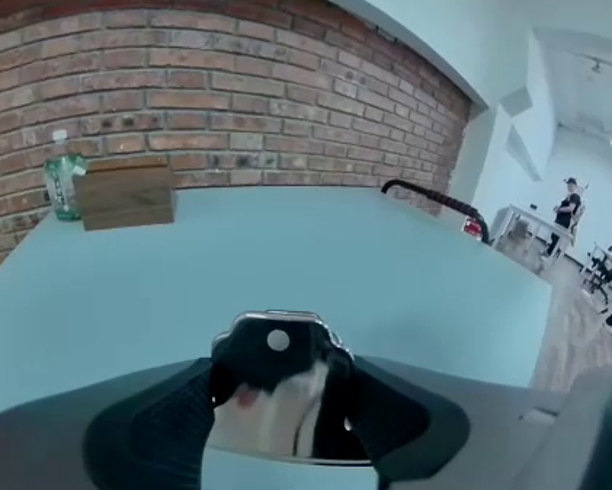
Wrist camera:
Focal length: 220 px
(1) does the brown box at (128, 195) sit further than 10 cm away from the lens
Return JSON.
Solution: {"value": true}
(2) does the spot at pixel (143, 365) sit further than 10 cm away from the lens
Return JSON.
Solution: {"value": true}
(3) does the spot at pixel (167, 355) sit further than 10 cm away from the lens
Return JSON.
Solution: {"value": true}
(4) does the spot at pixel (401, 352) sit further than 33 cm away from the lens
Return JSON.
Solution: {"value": false}
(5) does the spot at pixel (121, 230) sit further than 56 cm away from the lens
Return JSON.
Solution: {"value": false}
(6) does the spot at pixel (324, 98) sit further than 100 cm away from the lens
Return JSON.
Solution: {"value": false}
